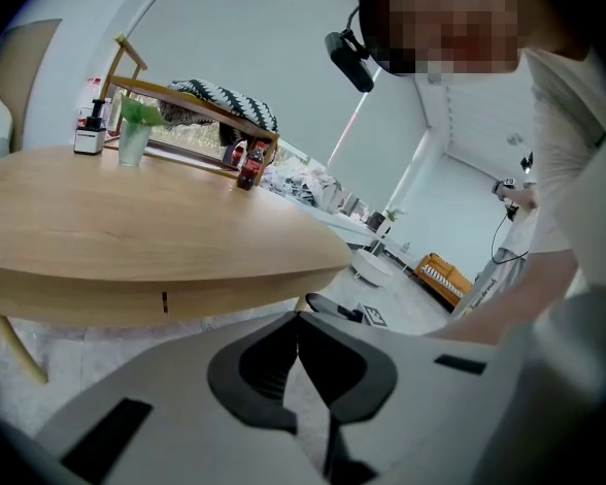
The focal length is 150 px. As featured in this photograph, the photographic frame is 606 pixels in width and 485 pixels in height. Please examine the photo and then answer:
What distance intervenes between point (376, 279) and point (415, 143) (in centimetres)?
230.7

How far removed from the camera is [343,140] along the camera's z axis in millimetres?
1256

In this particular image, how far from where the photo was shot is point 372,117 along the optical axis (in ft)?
4.048

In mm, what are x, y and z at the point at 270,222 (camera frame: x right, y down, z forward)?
(-73, -45, 341)

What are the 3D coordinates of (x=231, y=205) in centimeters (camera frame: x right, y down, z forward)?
(-15.4, -7.8, 31.1)

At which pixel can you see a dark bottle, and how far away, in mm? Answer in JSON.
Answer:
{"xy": [248, 167], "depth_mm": 434}

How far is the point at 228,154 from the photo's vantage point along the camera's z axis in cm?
82.8

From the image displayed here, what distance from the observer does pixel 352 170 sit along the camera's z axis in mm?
1558

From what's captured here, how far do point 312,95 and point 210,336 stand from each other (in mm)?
1367

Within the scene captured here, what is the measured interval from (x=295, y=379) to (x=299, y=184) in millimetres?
1255

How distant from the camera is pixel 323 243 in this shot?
39.2 cm

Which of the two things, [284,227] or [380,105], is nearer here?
[284,227]

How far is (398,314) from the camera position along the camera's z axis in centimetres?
120.2

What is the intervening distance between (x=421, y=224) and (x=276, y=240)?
3.226 metres

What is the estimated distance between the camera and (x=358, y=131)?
1268mm

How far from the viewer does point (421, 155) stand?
2.170m

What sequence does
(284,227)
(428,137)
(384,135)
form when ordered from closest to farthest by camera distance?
(284,227) < (384,135) < (428,137)

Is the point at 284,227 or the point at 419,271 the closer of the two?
the point at 284,227
